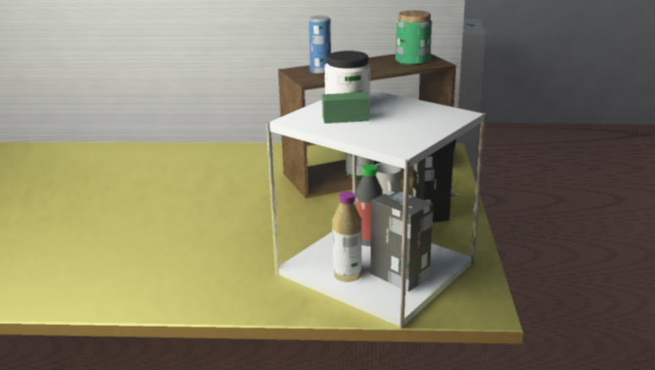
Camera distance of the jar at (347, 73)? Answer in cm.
131 cm
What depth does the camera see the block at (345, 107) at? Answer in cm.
128 cm
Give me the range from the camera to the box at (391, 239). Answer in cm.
133 cm
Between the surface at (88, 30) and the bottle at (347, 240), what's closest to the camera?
The bottle at (347, 240)
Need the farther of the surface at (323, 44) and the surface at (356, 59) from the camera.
The surface at (323, 44)
